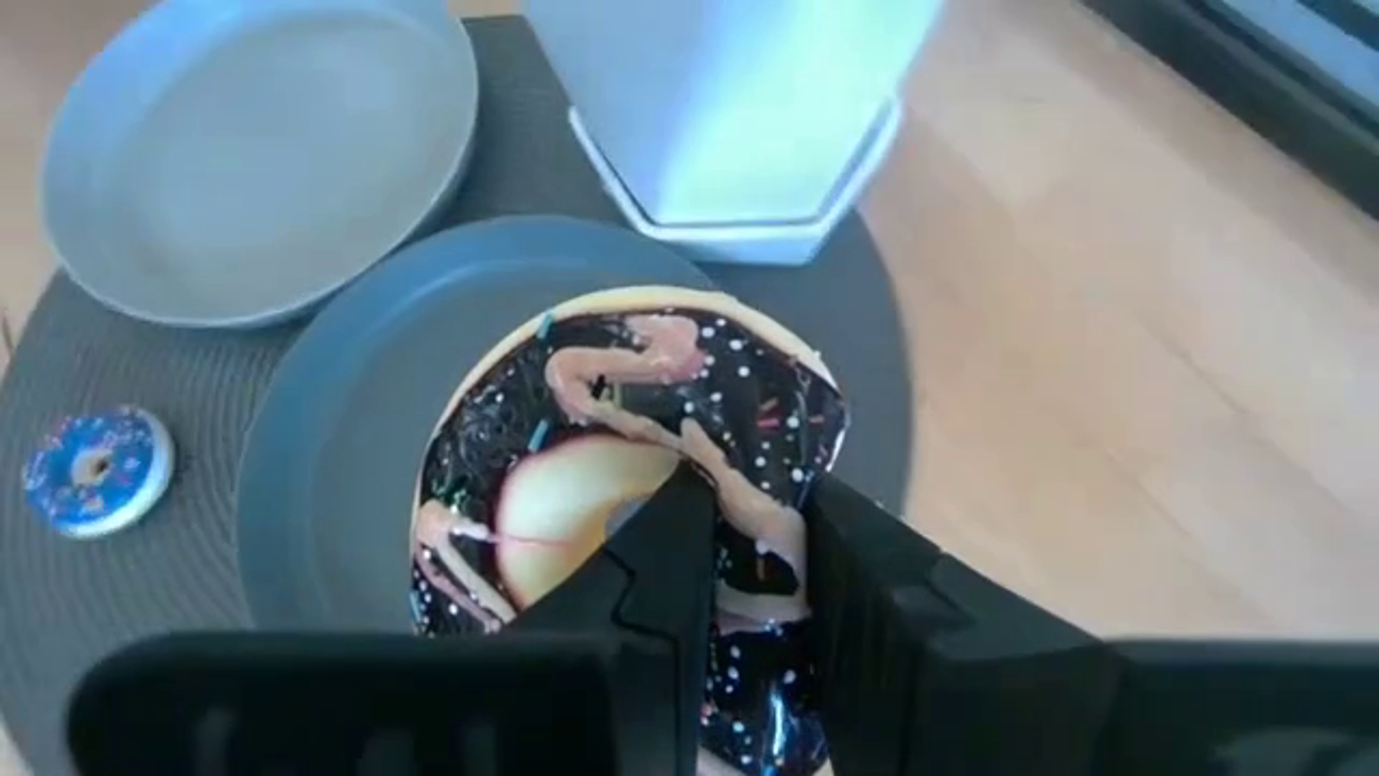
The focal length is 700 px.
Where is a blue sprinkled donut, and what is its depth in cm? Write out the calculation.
Pixel: (98, 473)
Endpoints: (58, 426), (145, 513)
Apparent size = √((145 - 58)² + (513 - 426)²) = 123 px
Physical size ≈ 4.9 cm
Distance = focal length · physical size / apparent size = 700 · 4.9 / 123 = 27.9 cm
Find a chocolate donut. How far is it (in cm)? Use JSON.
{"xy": [653, 376], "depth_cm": 9.6}
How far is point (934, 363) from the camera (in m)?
0.26
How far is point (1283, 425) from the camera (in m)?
0.24
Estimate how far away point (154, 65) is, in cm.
33.2
